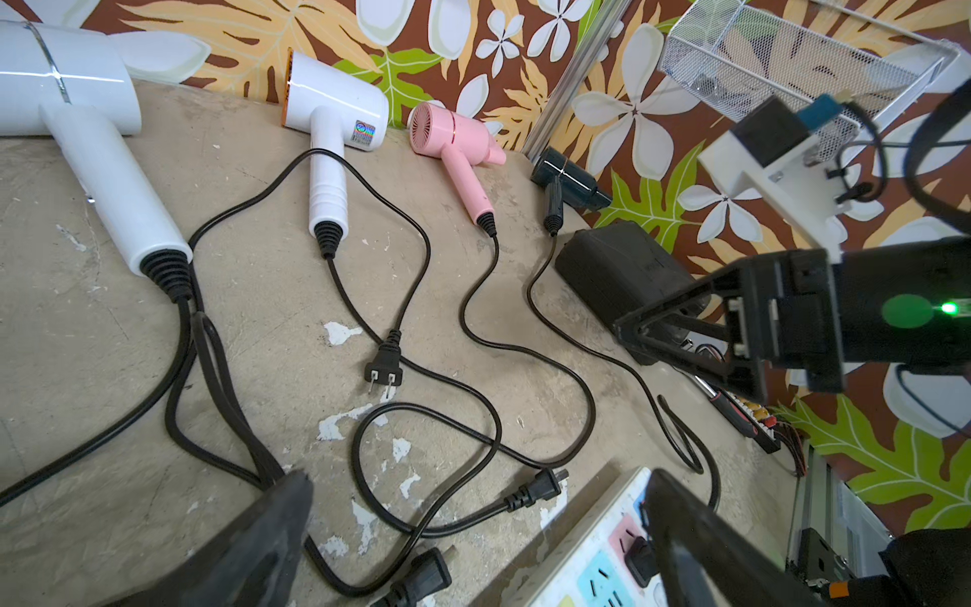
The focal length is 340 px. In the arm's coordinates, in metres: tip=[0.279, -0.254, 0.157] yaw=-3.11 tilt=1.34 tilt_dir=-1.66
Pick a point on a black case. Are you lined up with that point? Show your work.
Black case: pixel (612, 262)
Where the gripper would land if it went straight down: (360, 592)
Error right in the image ≈ 0.232 m
Error up in the image ≈ 0.330 m
Image right, in the arm's axes = (cos(yaw), sin(yaw)) = (cos(-3.11), sin(-3.11)) = (-1.000, -0.032)
Image up, in the arm's axes = (-sin(yaw), cos(yaw)) = (0.032, -1.000)
Move = error right · image right + error up · image up = 0.232 · (-1.000, -0.032) + 0.330 · (0.032, -1.000) = (-0.221, -0.337) m
New position = tip + move = (0.279, -0.254) + (-0.221, -0.337) = (0.058, -0.591) m
Distance to move = √((-0.221)² + (-0.337)²) = 0.403 m
Lined up (within 0.02 m)? 0.403 ≥ 0.02, so no
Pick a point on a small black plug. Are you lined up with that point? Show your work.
Small black plug: pixel (638, 559)
Where the gripper would land if it went straight down: (360, 592)
Error right in the image ≈ 0.178 m
Error up in the image ≈ 0.024 m
Image right, in the arm's axes = (cos(yaw), sin(yaw)) = (cos(-3.11), sin(-3.11)) = (-1.000, -0.032)
Image up, in the arm's axes = (-sin(yaw), cos(yaw)) = (0.032, -1.000)
Move = error right · image right + error up · image up = 0.178 · (-1.000, -0.032) + 0.024 · (0.032, -1.000) = (-0.177, -0.030) m
New position = tip + move = (0.279, -0.254) + (-0.177, -0.030) = (0.102, -0.284) m
Distance to move = √((-0.177)² + (-0.030)²) = 0.180 m
Lined up (within 0.02 m)? 0.180 ≥ 0.02, so no
